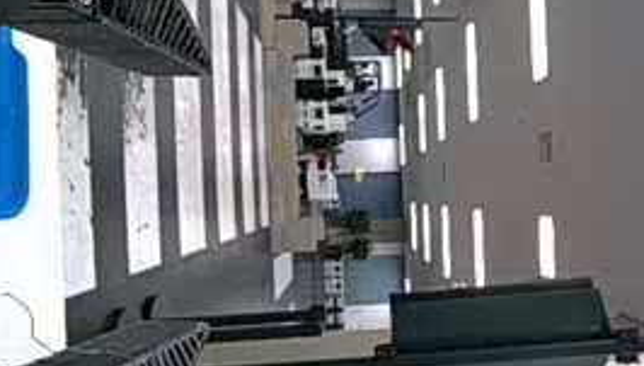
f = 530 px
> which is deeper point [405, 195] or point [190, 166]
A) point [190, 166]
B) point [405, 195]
B
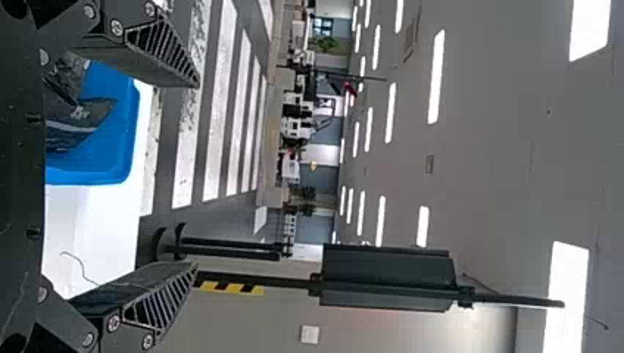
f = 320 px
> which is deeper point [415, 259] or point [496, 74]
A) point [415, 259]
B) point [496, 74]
B
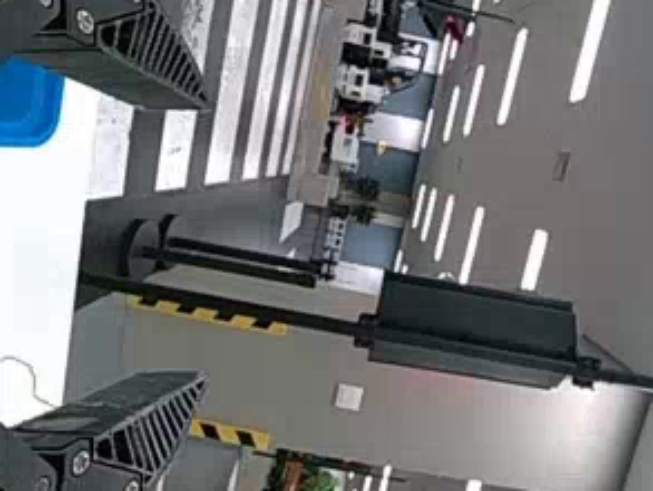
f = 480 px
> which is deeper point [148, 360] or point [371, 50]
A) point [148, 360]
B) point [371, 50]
B
